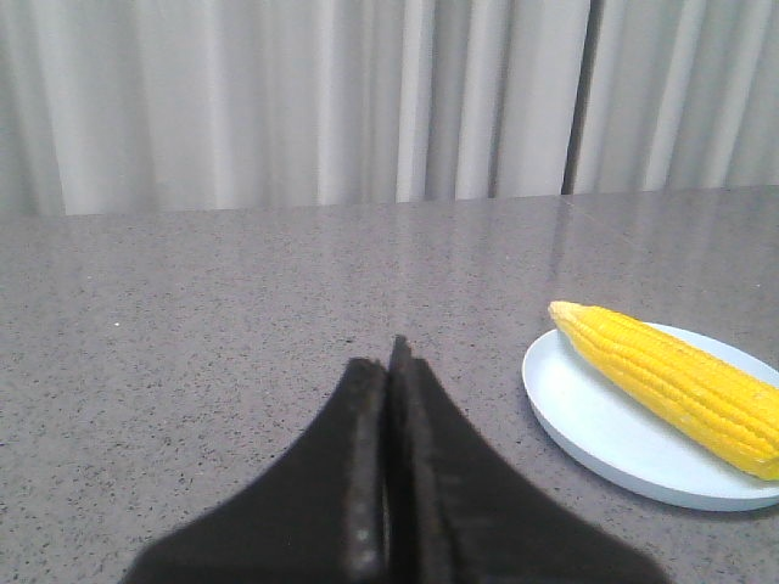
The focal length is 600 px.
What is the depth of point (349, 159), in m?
0.77
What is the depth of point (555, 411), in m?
0.39
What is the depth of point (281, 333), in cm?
48.1
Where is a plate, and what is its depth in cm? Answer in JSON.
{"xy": [597, 422], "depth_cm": 38.5}
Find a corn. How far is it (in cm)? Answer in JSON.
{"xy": [718, 404], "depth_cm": 34.6}
